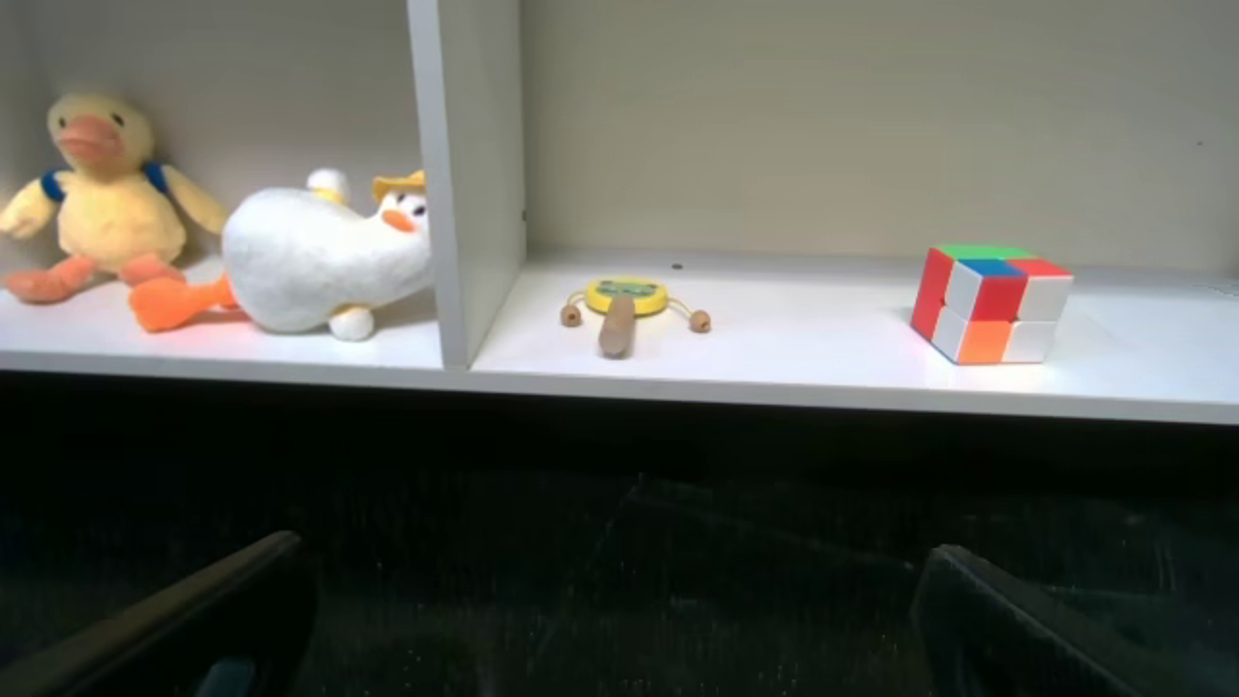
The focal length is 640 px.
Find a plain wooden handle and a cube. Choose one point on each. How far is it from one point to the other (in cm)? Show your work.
Plain wooden handle: at (622, 312), depth ≈ 35.7 cm
Cube: at (992, 297), depth ≈ 31.6 cm
Gap in the image plane ≈ 18.5 cm
Depth gap = 35.7 - 31.6 = 4.1 cm
Straight-line distance = √(gap in the image plane² + depth gap²) = √(18.5² + 4.1²) = 18.9 cm
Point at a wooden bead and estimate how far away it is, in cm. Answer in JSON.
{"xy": [699, 322], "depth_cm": 36.0}
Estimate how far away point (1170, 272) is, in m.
0.46
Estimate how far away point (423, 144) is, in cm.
27.5
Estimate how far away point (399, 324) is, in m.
0.36
